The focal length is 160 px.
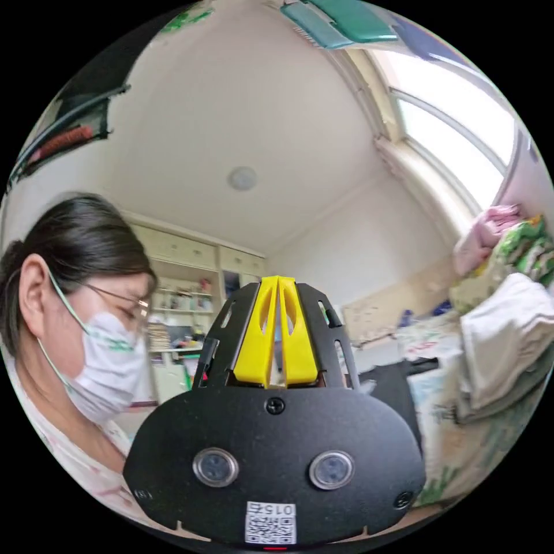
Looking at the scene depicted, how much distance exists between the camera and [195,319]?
4092 millimetres

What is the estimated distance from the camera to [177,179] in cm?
293.3

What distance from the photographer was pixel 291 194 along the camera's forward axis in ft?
13.109

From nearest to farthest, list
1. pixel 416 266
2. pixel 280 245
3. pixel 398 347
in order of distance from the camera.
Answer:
pixel 398 347 < pixel 416 266 < pixel 280 245

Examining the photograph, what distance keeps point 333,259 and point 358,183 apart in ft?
7.774

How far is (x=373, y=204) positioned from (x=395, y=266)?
1.783 m

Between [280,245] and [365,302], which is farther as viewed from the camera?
[280,245]

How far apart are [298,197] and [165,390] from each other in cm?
556.2

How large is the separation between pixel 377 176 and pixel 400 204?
1190 mm

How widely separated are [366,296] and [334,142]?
367.7cm

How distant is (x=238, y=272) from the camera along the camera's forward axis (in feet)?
16.139

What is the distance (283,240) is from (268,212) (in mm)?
1405

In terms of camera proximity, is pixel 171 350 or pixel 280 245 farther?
pixel 280 245

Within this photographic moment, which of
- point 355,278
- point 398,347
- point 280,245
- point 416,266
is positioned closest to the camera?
point 398,347

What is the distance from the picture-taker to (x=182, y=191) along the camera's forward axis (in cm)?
323.1

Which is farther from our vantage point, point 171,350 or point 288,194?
point 288,194

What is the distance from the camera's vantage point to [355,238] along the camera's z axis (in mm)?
3889

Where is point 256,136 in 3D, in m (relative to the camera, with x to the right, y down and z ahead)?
(-0.354, -2.920, 2.529)

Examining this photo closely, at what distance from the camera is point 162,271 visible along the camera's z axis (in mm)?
3834

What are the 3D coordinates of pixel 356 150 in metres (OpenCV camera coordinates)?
(2.011, -3.164, 2.902)

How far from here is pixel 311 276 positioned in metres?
4.690

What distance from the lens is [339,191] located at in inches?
159.15

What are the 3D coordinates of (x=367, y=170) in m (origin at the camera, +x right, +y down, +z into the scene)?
(2.562, -3.005, 3.420)
